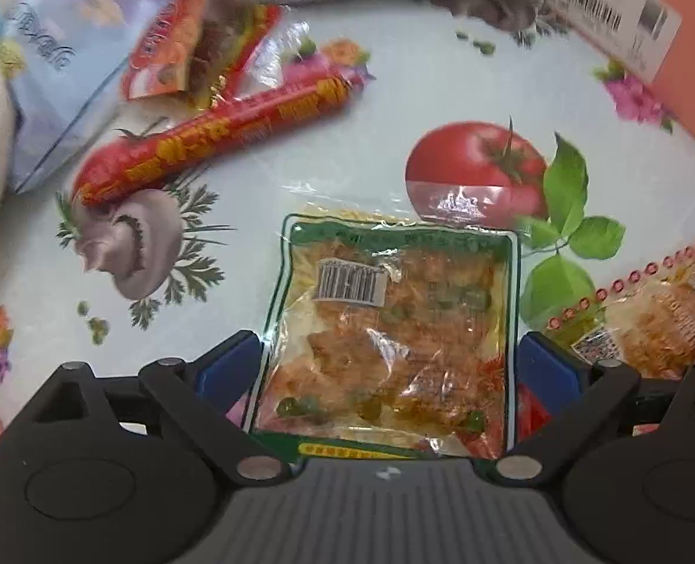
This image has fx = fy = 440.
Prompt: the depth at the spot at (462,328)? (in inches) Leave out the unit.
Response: 6.4

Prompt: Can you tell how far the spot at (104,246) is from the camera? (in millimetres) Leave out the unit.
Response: 201

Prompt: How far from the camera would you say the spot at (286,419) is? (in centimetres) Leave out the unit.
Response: 15.1

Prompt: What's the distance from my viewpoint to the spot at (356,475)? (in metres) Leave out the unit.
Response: 0.059

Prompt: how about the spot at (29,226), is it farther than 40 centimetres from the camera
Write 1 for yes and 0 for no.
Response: 0

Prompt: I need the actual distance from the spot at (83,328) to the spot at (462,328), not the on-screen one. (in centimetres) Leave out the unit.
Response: 17.6

